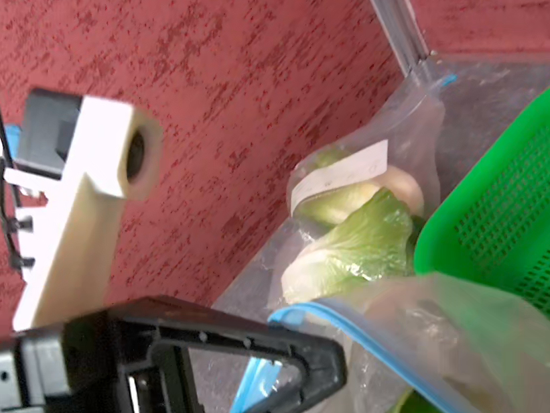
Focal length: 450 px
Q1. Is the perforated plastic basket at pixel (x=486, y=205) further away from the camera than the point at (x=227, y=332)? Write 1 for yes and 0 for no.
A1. 1

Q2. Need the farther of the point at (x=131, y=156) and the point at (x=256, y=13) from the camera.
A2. the point at (x=256, y=13)

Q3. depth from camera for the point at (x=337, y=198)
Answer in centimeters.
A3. about 53.1 cm

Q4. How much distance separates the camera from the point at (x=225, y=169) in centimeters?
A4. about 71.5 cm

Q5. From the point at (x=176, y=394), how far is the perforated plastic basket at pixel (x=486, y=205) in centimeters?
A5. about 38.2 cm

